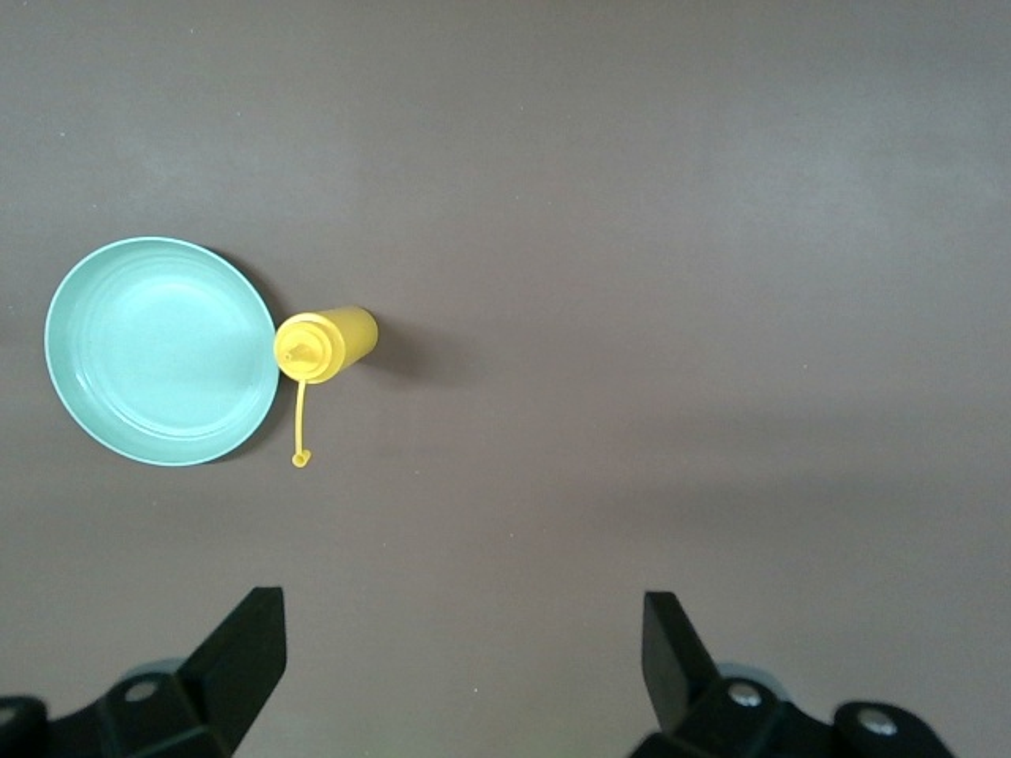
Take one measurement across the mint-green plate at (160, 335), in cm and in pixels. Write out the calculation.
Physical span ≈ 19.6 cm
Opposite edges: (161, 239), (161, 465)
Span in pixels = 465 - 239 = 226 px
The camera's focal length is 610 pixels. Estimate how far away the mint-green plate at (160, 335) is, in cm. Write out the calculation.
Depth = focal length * physical span / span in pixels = 610 * 19.6 / 226 = 52.9 cm
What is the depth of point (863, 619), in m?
0.607
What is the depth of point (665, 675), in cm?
12.6
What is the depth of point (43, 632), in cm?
59.3
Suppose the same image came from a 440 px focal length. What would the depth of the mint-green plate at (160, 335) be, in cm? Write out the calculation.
Depth = focal length * physical span / span in pixels = 440 * 19.6 / 226 = 38.2 cm
